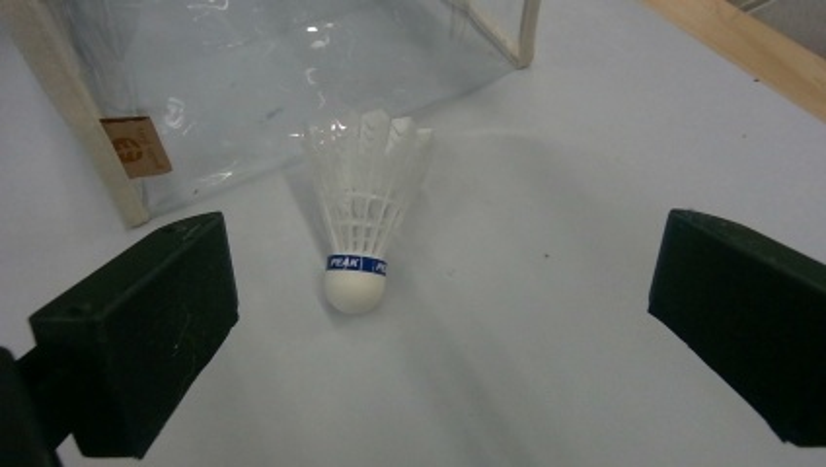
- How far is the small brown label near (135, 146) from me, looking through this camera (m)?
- Around 0.177 m.
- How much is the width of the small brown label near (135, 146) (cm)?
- Around 2.0 cm.
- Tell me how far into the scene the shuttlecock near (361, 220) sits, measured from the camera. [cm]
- Around 17.4 cm.
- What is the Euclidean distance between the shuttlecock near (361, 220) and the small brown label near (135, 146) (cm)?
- Around 10.1 cm.
